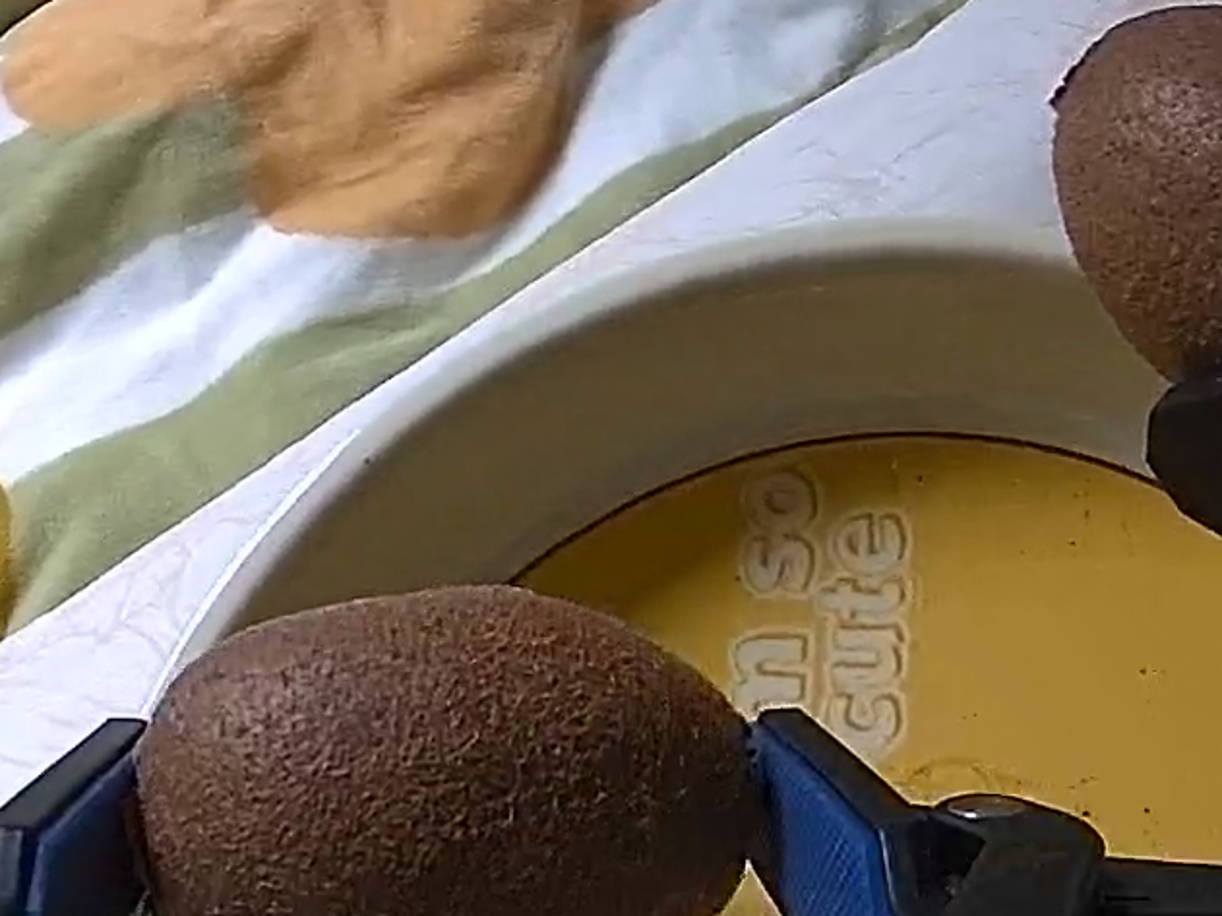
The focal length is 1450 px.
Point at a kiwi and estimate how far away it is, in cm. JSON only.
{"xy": [430, 827], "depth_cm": 12.0}
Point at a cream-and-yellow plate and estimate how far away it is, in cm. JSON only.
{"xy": [849, 467], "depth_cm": 20.0}
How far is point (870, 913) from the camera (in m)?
0.104
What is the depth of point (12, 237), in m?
0.478
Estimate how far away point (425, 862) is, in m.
0.119
